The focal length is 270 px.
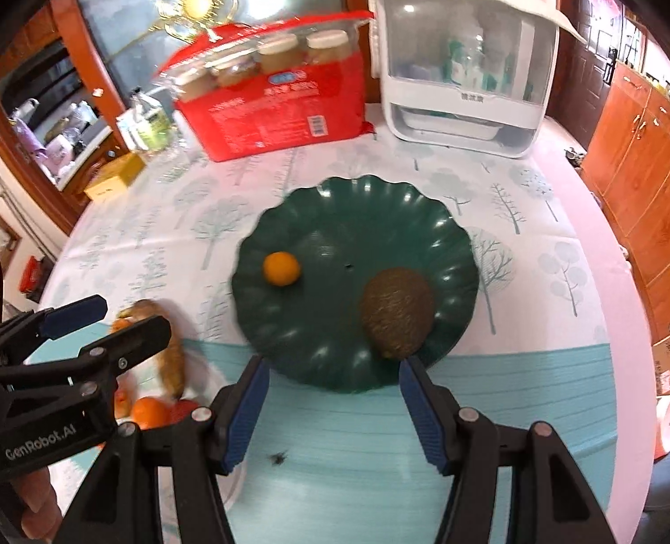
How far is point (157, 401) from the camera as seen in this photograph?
202 millimetres

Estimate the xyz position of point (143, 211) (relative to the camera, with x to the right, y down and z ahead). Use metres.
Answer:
(-0.357, -0.119, 0.409)

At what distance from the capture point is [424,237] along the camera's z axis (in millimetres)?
273

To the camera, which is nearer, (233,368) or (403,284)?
(403,284)

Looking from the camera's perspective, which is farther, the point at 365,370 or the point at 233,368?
the point at 233,368

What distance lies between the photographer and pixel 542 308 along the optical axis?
0.224 meters

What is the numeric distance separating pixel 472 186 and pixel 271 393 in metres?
0.350

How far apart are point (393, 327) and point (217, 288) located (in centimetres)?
20.4

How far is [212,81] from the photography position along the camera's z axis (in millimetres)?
297

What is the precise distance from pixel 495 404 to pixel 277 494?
0.206 metres

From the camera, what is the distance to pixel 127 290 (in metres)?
0.313

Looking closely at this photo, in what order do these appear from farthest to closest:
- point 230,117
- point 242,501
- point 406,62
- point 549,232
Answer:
point 230,117 → point 406,62 → point 549,232 → point 242,501

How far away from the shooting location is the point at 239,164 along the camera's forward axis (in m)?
0.423

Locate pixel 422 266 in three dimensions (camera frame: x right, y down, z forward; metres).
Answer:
(0.086, -0.006, 0.258)

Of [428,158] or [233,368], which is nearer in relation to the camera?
[233,368]

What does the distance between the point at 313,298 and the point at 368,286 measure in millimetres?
68

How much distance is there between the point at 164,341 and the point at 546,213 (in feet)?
1.431

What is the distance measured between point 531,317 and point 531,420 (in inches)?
4.10

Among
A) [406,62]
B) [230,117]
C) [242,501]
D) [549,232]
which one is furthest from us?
[230,117]

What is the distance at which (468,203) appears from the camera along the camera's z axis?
0.308 meters

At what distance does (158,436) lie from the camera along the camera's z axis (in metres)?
0.058

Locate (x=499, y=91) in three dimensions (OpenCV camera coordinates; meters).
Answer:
(0.226, -0.255, 0.262)

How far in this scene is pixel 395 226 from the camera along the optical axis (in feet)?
0.945
